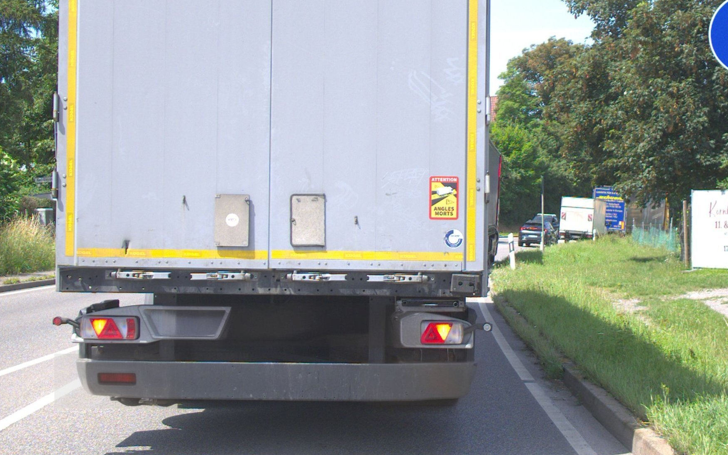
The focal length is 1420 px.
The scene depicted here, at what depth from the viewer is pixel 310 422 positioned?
33.5 ft

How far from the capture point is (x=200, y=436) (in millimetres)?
9494

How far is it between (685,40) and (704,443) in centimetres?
2860

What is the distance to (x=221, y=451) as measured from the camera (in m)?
8.83

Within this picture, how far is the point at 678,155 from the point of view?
1378 inches

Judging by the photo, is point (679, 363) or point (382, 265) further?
point (679, 363)

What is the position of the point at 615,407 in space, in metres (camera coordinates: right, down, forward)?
(1.80, 1.28, 10.19)

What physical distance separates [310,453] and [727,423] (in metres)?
2.52

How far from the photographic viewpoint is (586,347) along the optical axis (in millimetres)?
13632

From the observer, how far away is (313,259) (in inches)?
324

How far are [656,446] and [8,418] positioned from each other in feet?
15.2

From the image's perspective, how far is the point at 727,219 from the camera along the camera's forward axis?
32126 millimetres

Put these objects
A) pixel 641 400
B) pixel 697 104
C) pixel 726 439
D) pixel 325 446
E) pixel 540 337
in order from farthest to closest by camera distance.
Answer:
1. pixel 697 104
2. pixel 540 337
3. pixel 641 400
4. pixel 325 446
5. pixel 726 439

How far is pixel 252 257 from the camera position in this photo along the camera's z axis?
27.0ft

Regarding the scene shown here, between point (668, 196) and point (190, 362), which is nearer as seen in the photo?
point (190, 362)

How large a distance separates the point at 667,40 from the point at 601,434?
26989 millimetres

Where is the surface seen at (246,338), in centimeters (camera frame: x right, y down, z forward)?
(-70, 66, 851)

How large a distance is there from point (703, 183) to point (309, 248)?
28.4 meters

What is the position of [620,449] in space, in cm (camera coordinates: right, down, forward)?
(169, 146, 939)

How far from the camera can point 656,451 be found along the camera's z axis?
27.6 ft

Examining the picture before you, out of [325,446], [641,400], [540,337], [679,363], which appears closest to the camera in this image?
[325,446]

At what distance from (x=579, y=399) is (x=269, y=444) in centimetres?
357
